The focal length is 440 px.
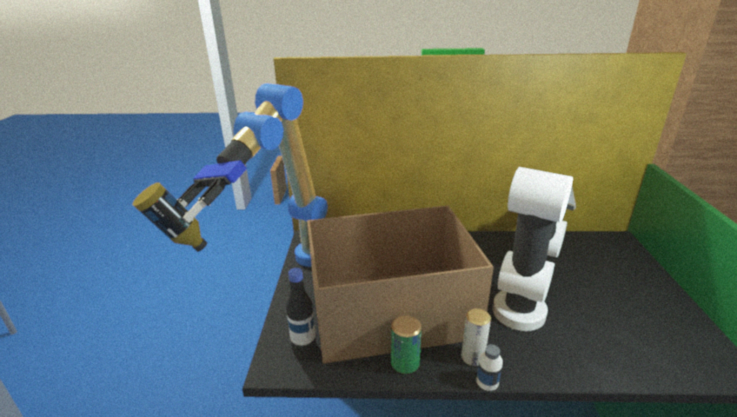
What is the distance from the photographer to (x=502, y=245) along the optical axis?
4.819 feet

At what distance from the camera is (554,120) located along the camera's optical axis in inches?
54.25

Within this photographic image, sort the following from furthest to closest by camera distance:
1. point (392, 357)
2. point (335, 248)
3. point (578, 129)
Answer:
point (578, 129) → point (335, 248) → point (392, 357)

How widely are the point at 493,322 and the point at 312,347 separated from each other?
0.470 m

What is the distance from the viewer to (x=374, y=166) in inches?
57.89

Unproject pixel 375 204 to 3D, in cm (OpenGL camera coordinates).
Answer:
(2.6, 1.4, -154.0)

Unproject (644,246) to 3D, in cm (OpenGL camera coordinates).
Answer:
(90.1, -12.3, -144.6)

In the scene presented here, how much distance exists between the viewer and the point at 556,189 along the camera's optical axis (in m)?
0.924

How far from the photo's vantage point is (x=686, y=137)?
147.8cm

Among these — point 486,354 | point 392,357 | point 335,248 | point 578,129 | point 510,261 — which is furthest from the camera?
point 578,129

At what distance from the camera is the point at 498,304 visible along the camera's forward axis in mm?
1164

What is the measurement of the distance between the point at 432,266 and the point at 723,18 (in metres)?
1.123

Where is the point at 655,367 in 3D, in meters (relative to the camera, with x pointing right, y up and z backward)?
(0.661, -0.365, -1.020)

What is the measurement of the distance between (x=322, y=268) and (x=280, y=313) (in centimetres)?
17.0

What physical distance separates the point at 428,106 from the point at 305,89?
1.255 ft

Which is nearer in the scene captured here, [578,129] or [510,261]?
[510,261]

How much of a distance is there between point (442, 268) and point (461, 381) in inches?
16.32

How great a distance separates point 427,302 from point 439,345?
5.78 inches

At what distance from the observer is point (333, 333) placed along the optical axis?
100.7 cm

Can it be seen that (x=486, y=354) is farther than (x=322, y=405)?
No

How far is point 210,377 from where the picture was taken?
6.382 feet

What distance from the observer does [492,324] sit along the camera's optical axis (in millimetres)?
1149

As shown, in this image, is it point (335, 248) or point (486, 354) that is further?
point (335, 248)
